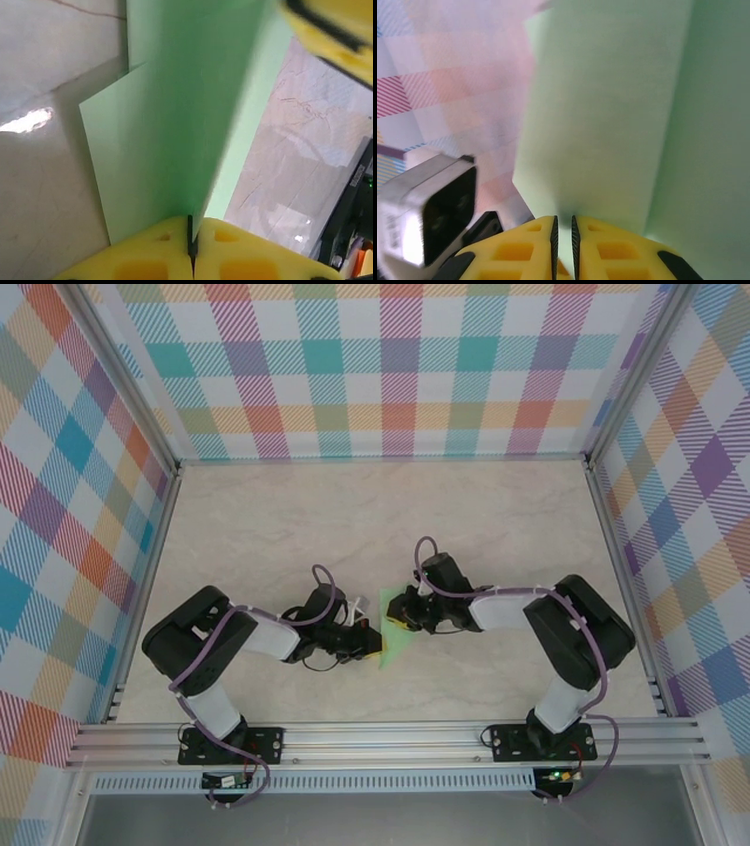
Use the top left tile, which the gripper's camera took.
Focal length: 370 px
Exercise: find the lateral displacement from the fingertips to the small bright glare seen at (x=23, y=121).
left by 2.5 cm
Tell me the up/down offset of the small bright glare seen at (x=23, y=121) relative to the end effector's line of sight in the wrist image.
up by 4.7 cm
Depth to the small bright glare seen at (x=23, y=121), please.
5.2 cm
